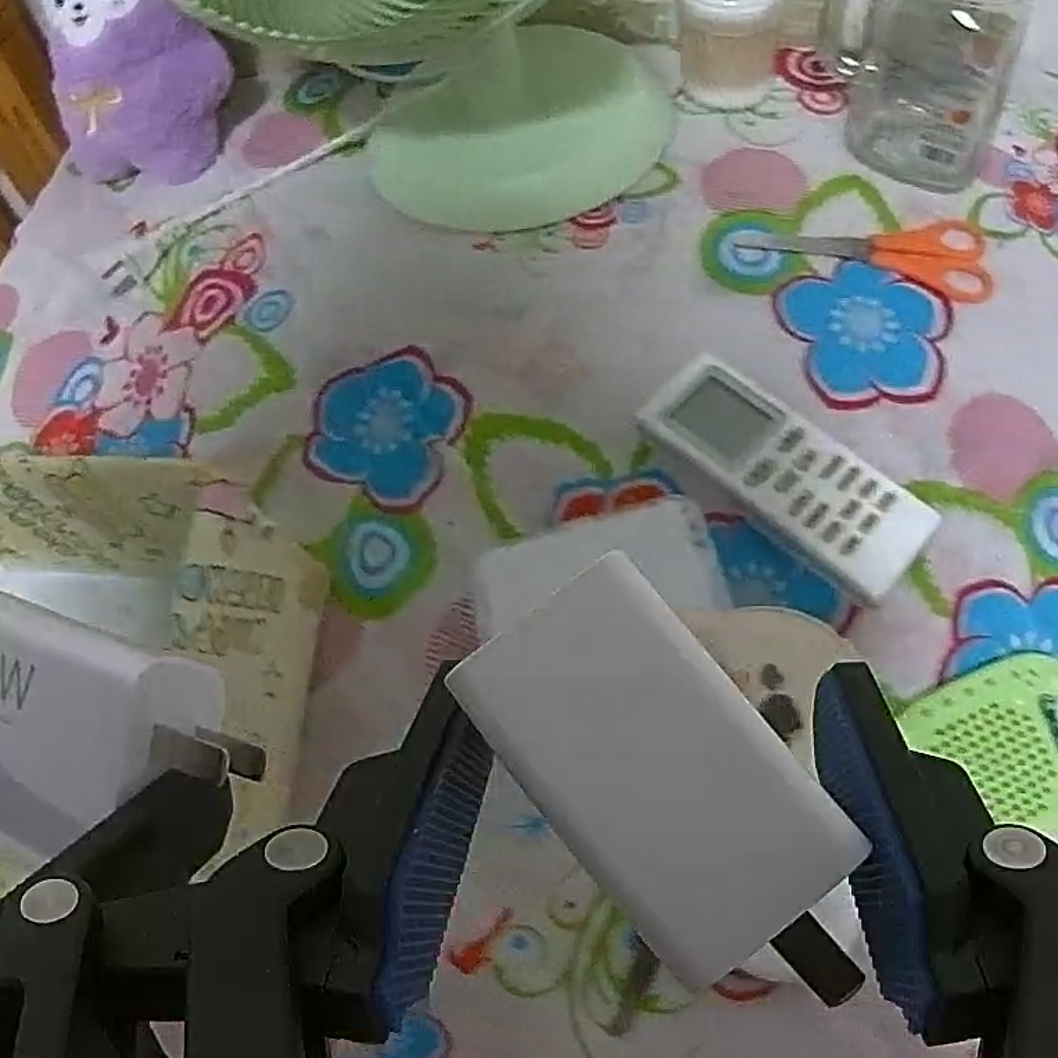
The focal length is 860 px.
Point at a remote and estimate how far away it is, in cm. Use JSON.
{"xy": [786, 479], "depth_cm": 32.2}
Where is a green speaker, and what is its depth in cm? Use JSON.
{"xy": [1022, 742], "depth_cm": 28.0}
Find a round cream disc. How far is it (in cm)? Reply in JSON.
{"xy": [773, 659], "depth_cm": 29.9}
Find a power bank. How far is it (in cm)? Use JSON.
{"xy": [662, 770], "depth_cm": 8.5}
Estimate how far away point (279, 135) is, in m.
0.47
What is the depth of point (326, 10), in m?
0.27
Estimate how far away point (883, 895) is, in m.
0.08
